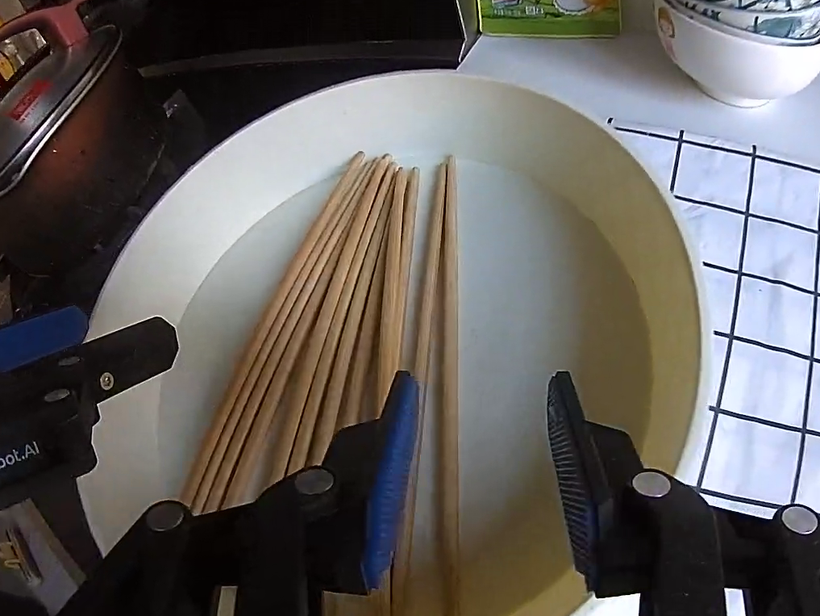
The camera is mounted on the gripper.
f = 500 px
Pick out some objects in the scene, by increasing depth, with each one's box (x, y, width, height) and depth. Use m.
- blue silicone brush: [361, 371, 57, 218]; 0.079 m
- wooden chopstick: [267, 180, 123, 304]; 0.203 m
- wooden chopstick: [226, 156, 167, 349]; 0.217 m

